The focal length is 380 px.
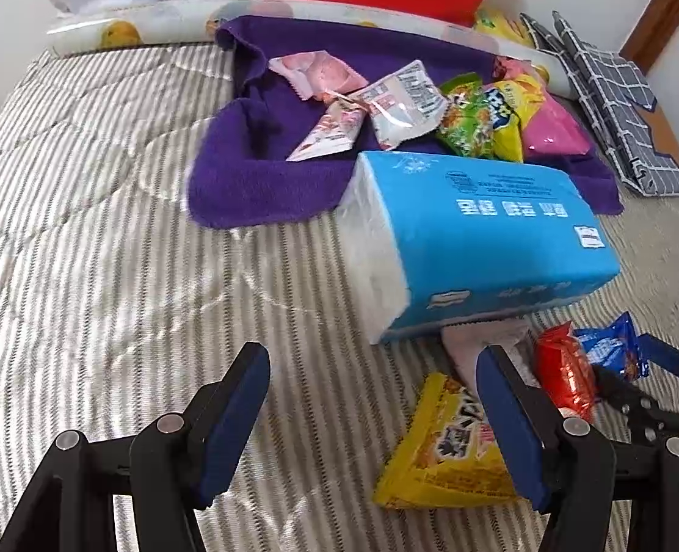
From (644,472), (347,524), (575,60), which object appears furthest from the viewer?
(575,60)

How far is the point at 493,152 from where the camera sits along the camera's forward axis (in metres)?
0.263

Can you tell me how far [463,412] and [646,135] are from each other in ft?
1.809

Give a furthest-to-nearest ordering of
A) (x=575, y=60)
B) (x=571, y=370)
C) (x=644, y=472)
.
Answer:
1. (x=575, y=60)
2. (x=571, y=370)
3. (x=644, y=472)

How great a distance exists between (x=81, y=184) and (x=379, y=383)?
0.728 ft

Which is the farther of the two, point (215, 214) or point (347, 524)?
point (215, 214)

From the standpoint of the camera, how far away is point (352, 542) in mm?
139

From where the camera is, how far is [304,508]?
0.471 feet

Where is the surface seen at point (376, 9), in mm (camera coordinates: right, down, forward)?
(32, -273, 315)

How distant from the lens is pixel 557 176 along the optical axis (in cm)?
21.0

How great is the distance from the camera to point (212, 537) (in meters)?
0.128

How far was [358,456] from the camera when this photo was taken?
0.160 m

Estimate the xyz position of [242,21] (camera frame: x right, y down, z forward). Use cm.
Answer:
(-9.1, -21.9, 26.6)

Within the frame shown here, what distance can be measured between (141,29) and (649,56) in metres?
0.876

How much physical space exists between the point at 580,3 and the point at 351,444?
754 mm

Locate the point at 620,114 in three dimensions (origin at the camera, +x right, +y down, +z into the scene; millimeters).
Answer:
(350, -200, 341)

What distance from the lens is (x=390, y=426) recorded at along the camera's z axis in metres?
0.170

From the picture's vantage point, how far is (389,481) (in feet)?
0.490

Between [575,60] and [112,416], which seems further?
[575,60]

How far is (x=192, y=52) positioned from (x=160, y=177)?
0.169 meters

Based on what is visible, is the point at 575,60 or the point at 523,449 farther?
the point at 575,60

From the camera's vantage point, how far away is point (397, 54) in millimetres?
331

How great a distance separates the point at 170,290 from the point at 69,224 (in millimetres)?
86
